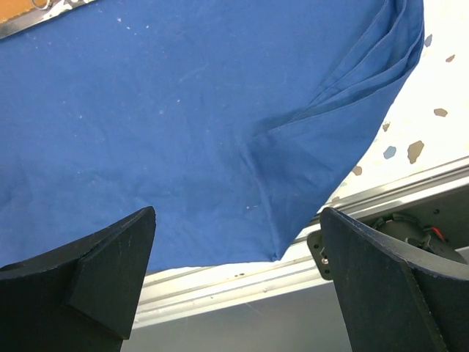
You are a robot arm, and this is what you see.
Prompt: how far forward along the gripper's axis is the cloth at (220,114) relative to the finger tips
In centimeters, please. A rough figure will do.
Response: 19 centimetres

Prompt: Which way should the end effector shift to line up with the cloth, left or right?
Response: Left

